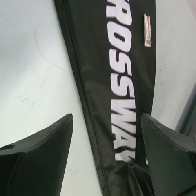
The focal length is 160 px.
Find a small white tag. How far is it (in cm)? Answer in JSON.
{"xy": [147, 30], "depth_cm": 35.2}
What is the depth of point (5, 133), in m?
0.215
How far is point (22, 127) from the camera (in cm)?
22.7
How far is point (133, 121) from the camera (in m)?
0.345
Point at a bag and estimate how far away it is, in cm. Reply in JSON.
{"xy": [112, 61], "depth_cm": 29.9}
